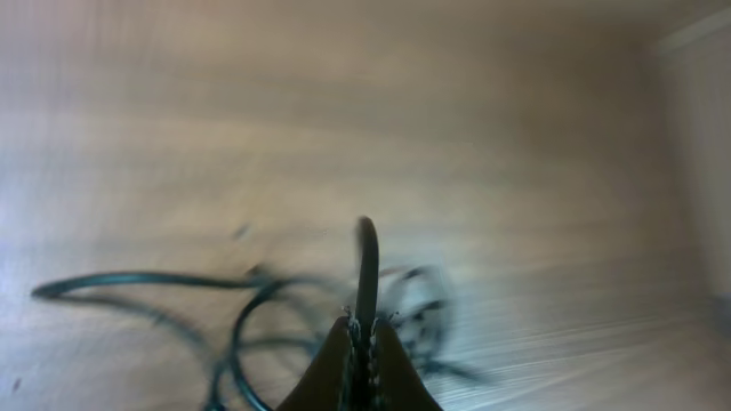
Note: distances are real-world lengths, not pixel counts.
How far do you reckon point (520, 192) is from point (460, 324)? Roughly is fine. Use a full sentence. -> The vector from point (520, 192) to point (460, 324) has a length of 17 centimeters.
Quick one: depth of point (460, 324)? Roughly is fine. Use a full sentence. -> Seen from the camera, point (460, 324) lies at a depth of 36 centimeters.
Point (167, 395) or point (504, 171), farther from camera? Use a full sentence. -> Given point (167, 395) and point (504, 171), the farther one from the lens is point (504, 171).
